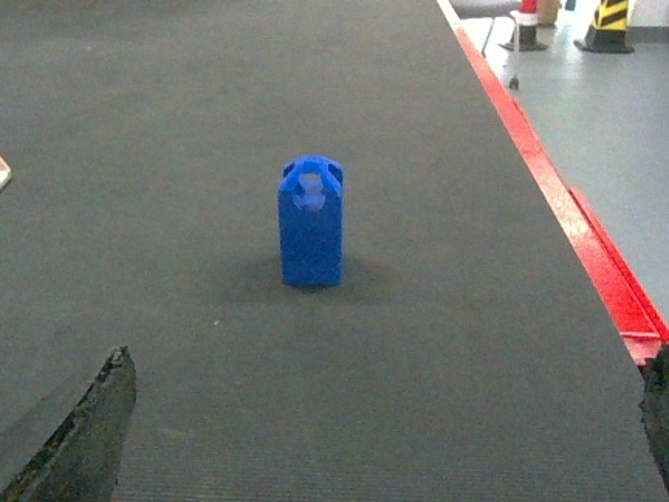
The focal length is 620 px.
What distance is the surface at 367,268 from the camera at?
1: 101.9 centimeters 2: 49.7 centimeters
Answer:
2
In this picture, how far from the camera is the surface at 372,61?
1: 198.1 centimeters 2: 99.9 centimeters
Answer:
2
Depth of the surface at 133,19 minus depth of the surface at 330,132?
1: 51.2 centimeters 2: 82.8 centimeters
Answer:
1
